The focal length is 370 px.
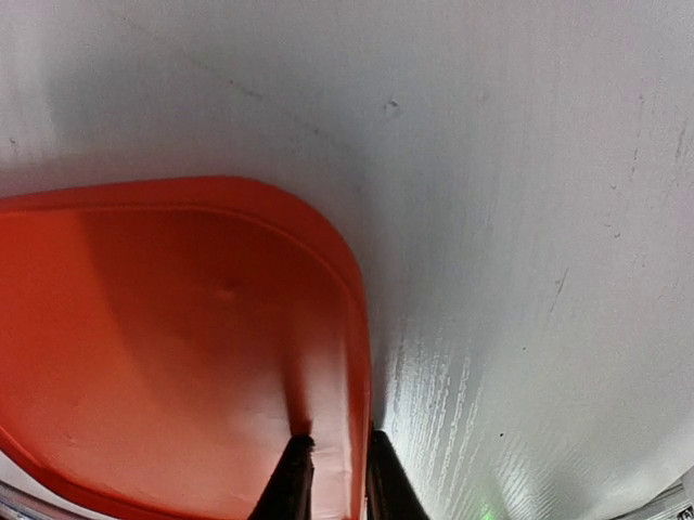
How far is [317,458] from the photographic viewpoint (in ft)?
0.315

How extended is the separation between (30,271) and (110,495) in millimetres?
153

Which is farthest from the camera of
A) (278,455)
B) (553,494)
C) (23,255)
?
(553,494)

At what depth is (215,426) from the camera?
0.089m

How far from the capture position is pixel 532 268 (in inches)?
2.41

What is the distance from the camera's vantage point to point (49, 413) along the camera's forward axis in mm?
97

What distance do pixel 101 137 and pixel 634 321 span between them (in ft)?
0.379

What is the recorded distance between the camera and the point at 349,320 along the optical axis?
0.218ft

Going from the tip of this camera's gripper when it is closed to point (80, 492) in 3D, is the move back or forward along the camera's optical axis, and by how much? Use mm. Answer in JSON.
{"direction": "forward", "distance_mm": 50}

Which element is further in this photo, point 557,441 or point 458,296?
point 557,441

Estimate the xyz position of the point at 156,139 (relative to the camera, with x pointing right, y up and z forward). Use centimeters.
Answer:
(-2.8, 1.8, 5.0)

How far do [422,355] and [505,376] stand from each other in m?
0.023

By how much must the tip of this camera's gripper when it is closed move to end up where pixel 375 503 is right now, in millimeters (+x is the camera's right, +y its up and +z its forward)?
(8, 4, -31)

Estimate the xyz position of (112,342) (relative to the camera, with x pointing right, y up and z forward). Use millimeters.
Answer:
(-52, -19, 73)

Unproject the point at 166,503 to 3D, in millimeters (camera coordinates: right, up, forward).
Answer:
(-80, -113, 135)

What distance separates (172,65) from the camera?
44 millimetres

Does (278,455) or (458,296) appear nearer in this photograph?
(458,296)

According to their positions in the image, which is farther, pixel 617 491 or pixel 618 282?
pixel 617 491

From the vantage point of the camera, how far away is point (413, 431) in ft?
0.300

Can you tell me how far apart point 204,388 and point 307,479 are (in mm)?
31

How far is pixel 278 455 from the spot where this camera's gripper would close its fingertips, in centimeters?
1.8

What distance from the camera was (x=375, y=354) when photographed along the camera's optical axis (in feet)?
0.243

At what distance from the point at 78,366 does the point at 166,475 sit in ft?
0.205

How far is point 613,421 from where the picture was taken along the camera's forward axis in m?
0.095

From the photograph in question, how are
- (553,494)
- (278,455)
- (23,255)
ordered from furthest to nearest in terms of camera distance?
(553,494) → (278,455) → (23,255)

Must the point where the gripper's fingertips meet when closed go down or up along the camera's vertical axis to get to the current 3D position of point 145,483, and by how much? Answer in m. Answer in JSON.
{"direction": "down", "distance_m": 0.041}

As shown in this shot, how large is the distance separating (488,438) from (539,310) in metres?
0.051
